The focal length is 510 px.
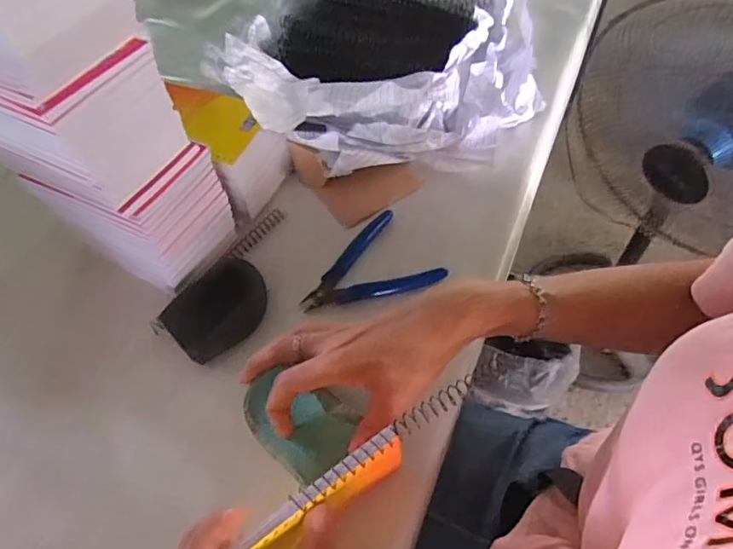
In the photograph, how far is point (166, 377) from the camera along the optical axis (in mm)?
407

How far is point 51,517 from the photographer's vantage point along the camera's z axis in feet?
1.175

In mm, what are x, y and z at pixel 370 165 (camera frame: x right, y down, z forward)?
(4, -106, 502)

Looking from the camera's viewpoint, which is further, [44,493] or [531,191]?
[531,191]

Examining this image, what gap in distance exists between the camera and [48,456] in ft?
1.259

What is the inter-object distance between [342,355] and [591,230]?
1.242 metres

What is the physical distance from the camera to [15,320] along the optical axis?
1.449 ft

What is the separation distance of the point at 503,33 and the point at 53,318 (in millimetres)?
481

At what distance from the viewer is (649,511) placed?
0.249 metres

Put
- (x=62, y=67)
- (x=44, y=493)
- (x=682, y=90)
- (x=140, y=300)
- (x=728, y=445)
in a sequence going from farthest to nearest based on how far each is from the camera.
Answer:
(x=682, y=90)
(x=140, y=300)
(x=44, y=493)
(x=62, y=67)
(x=728, y=445)

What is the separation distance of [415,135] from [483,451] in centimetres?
31.7

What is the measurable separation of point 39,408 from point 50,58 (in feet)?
0.884

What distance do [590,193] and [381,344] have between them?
1269 mm

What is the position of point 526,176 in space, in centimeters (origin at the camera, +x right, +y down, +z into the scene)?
(15.4, -9.5, 49.7)

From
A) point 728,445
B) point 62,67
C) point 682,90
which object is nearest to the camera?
point 728,445

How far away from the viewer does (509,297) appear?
335 mm

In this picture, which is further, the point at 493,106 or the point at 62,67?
the point at 493,106

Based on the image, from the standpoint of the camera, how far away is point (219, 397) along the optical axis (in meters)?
0.398

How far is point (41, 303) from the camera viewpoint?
0.449 meters

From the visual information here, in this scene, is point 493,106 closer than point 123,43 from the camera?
No

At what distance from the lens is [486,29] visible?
47.0 cm

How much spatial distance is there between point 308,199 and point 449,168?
0.469ft

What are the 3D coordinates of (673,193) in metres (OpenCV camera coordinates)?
(0.405, -0.107, 0.678)
